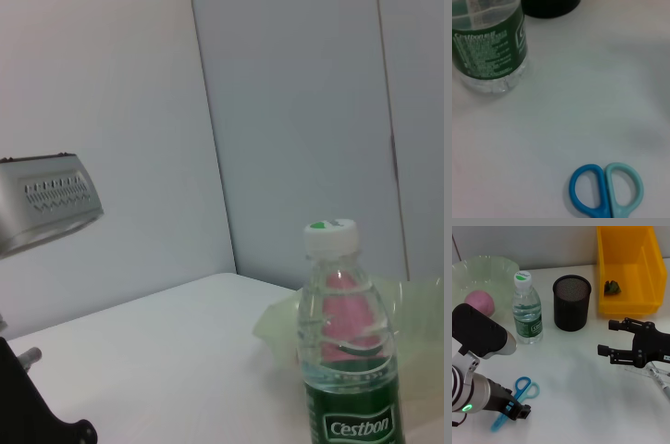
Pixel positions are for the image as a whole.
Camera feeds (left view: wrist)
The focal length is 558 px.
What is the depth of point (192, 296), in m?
0.871
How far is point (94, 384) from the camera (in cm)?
61.0
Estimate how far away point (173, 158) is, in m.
0.924
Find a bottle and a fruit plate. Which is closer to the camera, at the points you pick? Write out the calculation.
Bottle: pixel (349, 371), depth ≈ 33.8 cm
Fruit plate: pixel (442, 306), depth ≈ 56.5 cm
Compare the depths: 33.8 < 56.5
Closer: bottle
